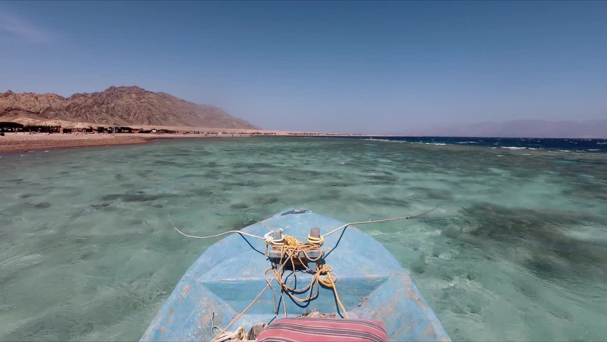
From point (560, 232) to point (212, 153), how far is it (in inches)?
1210

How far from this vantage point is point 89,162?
19.9m

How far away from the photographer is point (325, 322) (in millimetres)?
2607

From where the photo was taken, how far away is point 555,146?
218 ft

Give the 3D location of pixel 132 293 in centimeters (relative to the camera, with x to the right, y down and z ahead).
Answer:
(-336, 240, 500)

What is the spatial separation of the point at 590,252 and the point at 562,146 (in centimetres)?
8106

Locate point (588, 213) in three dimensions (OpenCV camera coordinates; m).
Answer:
(11.16, 1.65, 9.98)

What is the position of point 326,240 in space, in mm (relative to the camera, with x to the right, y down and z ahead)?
(406, 1201, 4402)

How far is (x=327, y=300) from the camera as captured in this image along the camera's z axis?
11.9 ft

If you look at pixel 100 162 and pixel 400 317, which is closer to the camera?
pixel 400 317

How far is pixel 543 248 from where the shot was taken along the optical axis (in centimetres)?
699

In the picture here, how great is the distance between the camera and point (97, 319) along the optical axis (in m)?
4.30

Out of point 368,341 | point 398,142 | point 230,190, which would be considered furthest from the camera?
point 398,142

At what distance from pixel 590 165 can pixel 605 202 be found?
20.1 metres

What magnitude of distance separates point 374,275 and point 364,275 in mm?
145

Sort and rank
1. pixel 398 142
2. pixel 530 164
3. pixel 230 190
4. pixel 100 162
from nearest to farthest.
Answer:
pixel 230 190
pixel 100 162
pixel 530 164
pixel 398 142

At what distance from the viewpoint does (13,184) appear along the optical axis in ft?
41.7

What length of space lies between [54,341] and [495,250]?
953 cm

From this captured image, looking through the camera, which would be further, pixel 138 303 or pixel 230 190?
pixel 230 190

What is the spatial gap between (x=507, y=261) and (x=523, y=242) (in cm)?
155

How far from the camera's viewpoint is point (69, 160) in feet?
68.0

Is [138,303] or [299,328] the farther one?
[138,303]

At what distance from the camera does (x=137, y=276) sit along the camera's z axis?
18.2 feet
